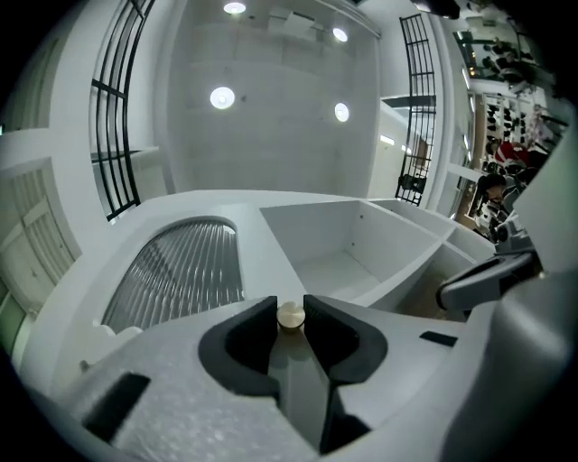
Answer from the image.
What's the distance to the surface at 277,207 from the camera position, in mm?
376 millimeters
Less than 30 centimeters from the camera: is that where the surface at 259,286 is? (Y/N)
Y
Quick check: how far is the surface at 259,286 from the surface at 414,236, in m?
0.432 meters
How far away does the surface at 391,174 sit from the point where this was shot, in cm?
541.7 centimeters
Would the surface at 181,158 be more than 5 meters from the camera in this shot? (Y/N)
N
